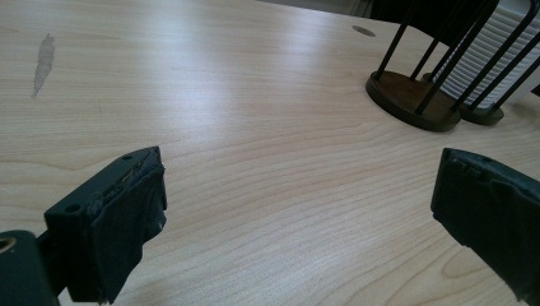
* **the spot at (436, 283) or the spot at (521, 111) in front:** The spot at (436, 283).
* **camera range to the spot at (471, 190):** 8 centimeters.
* **sensor-to-spot at (93, 148) distance:** 15 centimeters.
* **camera range to the spot at (479, 290):** 15 centimeters.
